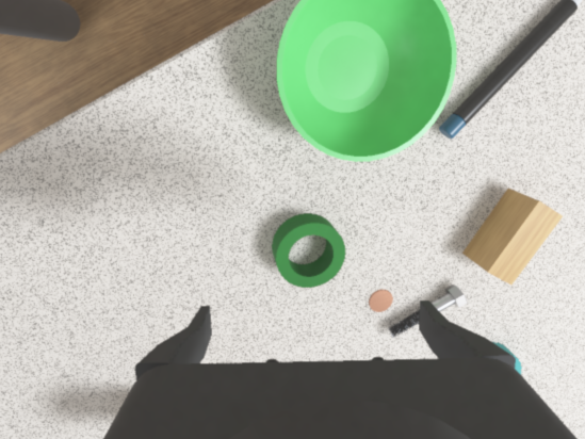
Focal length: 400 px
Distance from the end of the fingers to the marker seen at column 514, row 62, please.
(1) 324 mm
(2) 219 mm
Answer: (2) 219 mm
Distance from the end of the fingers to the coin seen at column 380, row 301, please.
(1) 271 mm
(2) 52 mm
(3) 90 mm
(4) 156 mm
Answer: (4) 156 mm
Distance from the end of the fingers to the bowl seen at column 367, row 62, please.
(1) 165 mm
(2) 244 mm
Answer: (1) 165 mm
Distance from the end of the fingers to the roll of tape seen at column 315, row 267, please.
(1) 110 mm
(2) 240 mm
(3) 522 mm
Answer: (1) 110 mm
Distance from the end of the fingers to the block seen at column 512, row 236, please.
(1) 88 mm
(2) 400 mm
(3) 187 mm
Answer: (3) 187 mm
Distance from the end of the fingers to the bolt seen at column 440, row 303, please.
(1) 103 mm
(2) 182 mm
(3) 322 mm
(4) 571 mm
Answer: (2) 182 mm
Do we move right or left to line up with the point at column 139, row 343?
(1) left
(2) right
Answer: (1) left
